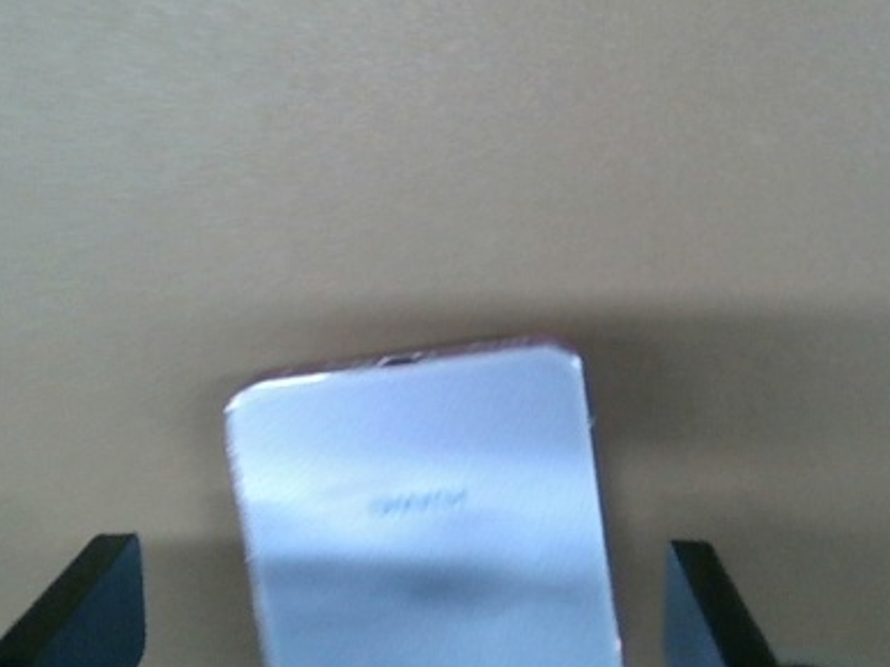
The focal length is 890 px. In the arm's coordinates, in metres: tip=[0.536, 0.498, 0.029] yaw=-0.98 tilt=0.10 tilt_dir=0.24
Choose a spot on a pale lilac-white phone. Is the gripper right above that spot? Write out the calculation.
Pale lilac-white phone: pixel (426, 553)
Spot straight below the gripper: (413, 533)
Gap right in the picture: about 0.003 m
Gap up in the picture: about -0.004 m
Picture right, in the arm's axes = (cos(yaw), sin(yaw)) = (cos(-0.98), sin(-0.98)) = (0.557, -0.830)
Picture up, in the arm's axes = (-sin(yaw), cos(yaw)) = (0.830, 0.557)
Move = gap right * picture right + gap up * picture up = 0.003 * (0.557, -0.830) + (-0.004) * (0.830, 0.557) = (-0.002, -0.005) m
Target = tip + move = (0.536, 0.498) + (-0.002, -0.005) = (0.534, 0.493) m
Distance to move = sqrt((-0.002)^2 + (-0.005)^2) = 0.005 m
Lined up (within 0.02 m)? 0.005 < 0.02, so yes
